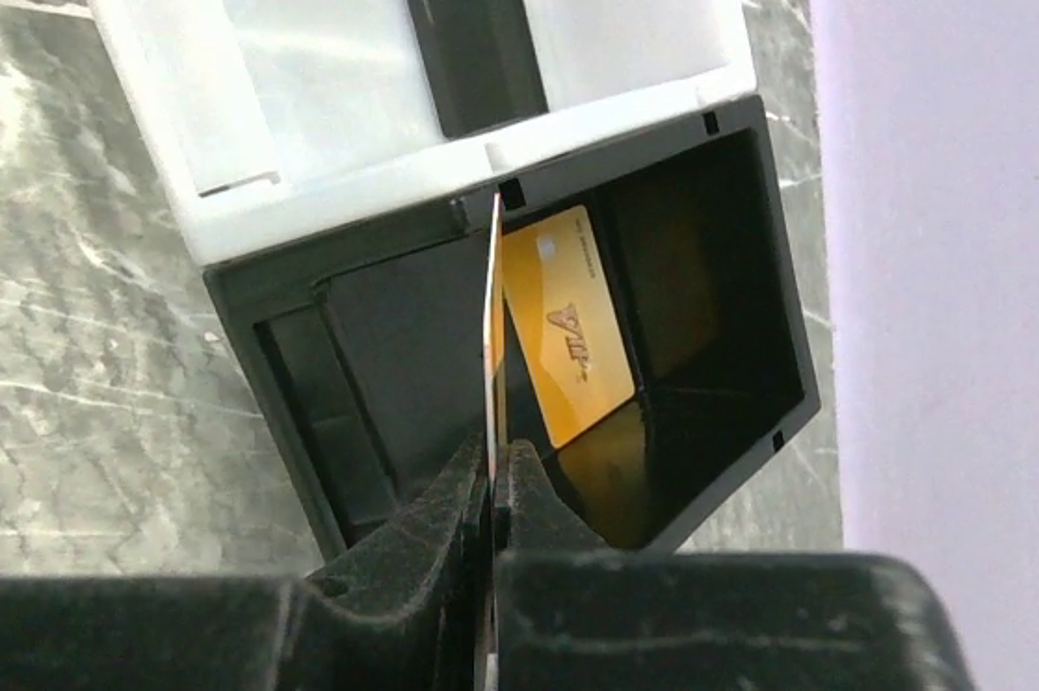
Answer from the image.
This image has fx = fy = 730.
### How far does the camera sit from the gold card near 556,285? (Unit: inches) Reply in plain English.
The distance from the camera to the gold card near 556,285 is 11.3 inches.

### What would a ruler say the gold card near 556,285 is, lengthwise? (Unit: inches) Reply in plain English.
In the real world, the longest dimension of the gold card near 556,285 is about 3.3 inches.

